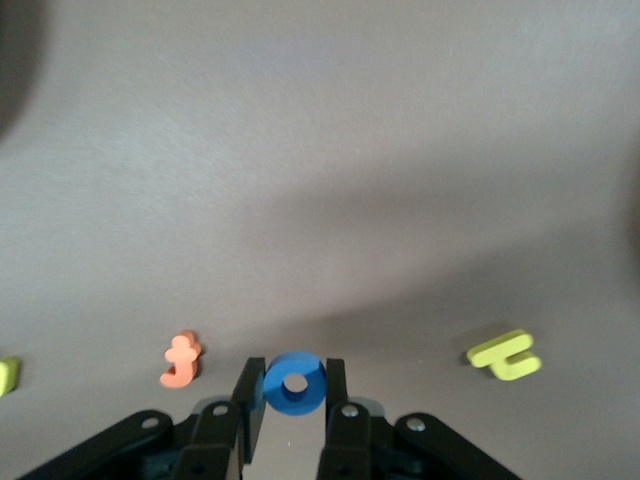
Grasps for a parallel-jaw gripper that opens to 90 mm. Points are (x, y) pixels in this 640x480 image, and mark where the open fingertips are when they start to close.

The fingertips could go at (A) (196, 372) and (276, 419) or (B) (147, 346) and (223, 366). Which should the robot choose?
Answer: B

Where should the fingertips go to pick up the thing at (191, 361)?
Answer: [[151, 346], [219, 368]]

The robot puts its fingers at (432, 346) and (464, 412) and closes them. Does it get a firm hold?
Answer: No

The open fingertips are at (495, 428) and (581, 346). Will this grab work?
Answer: No

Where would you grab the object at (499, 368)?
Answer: [[487, 323], [513, 392]]

